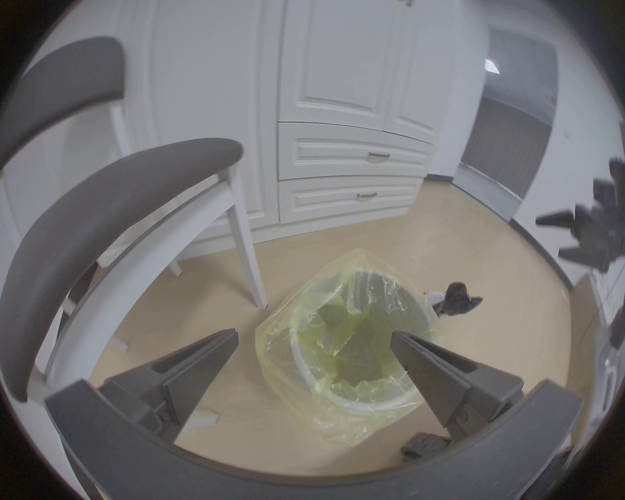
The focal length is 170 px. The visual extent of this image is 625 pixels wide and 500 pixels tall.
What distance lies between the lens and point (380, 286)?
29.5cm

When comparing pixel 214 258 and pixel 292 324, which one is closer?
pixel 292 324

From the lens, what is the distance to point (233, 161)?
0.18 metres

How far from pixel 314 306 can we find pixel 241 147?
0.836ft

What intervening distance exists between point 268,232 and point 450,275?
81.9 cm

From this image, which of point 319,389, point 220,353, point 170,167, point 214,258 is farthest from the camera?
point 214,258

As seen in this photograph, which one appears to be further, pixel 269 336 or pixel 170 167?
pixel 269 336

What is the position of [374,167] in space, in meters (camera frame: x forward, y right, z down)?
(0.628, 0.255, -0.341)

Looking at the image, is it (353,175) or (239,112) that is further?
(353,175)

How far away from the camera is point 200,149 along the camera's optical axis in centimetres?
15.7

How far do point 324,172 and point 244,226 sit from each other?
404 millimetres

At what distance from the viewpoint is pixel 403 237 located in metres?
0.79

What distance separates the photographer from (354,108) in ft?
1.46

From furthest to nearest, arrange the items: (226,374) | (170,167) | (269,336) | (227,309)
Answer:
(227,309) → (226,374) → (269,336) → (170,167)

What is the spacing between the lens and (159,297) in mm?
458

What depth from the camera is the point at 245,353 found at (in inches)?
15.03

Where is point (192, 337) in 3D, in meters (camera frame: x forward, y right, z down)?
(0.388, -0.341, 0.248)

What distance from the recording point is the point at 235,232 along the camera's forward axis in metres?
0.29

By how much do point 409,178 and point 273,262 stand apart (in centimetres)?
76.8

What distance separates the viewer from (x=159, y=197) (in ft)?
0.34

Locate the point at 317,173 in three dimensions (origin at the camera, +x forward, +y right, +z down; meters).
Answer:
(0.568, 0.020, -0.271)

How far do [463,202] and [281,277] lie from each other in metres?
1.95

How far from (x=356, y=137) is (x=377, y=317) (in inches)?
22.39
